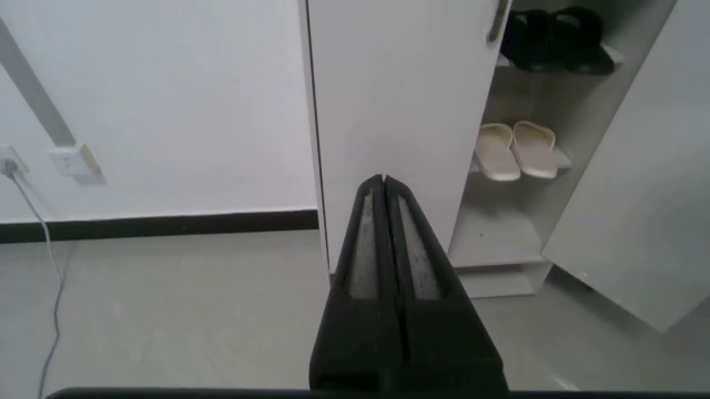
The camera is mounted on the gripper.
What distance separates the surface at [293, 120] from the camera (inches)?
28.5
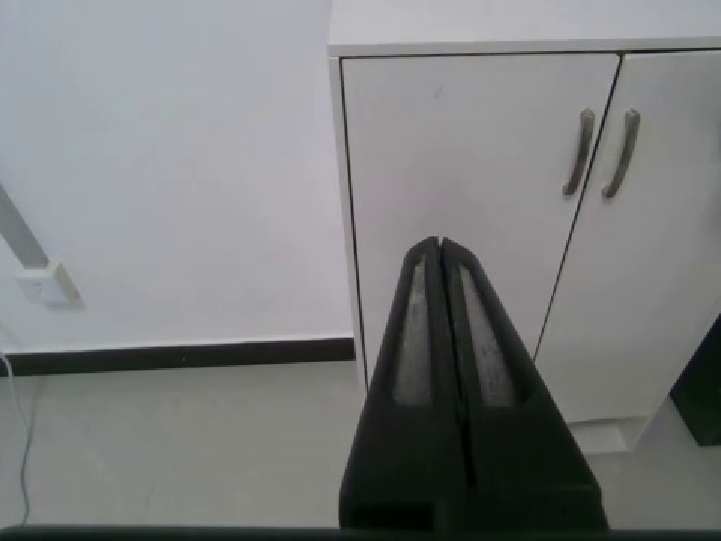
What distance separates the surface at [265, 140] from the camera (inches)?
26.6
